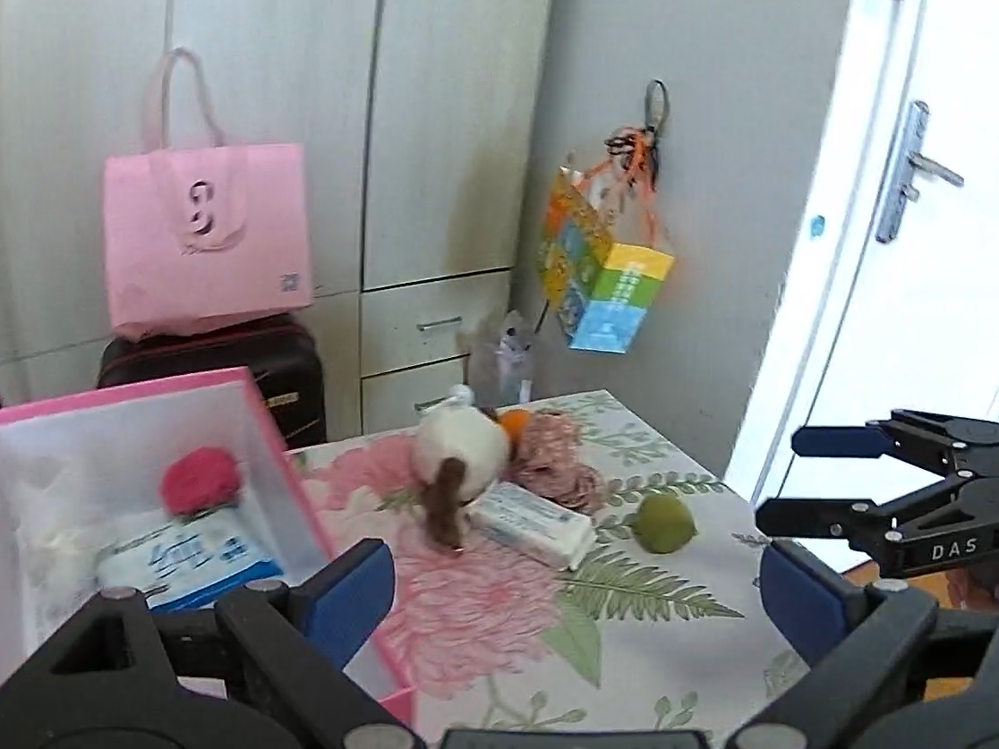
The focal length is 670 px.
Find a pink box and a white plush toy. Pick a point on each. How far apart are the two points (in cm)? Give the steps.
Pink box: pixel (127, 432), depth ~ 38.3 cm
White plush toy: pixel (461, 448), depth ~ 48.1 cm
Offset in the image plane ~ 22.3 cm
Depth offset = 48.1 - 38.3 = 9.8 cm
Total distance = sqrt(offset in the image plane**2 + depth offset**2) = sqrt(22.3**2 + 9.8**2) = 24.4 cm
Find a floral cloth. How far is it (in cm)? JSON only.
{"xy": [640, 638], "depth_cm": 42.5}
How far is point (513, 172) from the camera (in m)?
1.276
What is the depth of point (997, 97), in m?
0.870
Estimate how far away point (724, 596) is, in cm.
46.8
